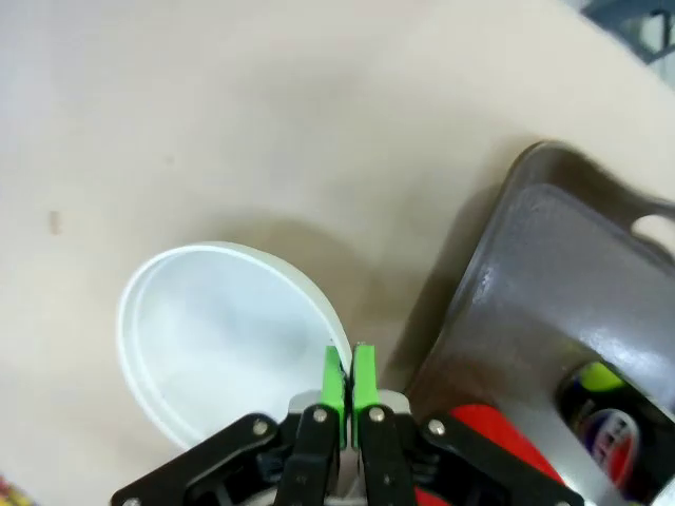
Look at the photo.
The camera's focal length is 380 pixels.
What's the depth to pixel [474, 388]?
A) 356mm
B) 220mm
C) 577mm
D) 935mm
B

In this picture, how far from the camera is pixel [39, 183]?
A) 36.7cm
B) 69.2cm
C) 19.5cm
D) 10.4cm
C

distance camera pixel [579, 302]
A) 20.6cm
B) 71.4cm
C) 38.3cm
A

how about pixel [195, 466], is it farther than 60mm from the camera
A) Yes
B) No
A

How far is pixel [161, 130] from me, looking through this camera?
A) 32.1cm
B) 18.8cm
B

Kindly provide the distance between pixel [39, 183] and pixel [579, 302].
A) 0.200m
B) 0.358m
B

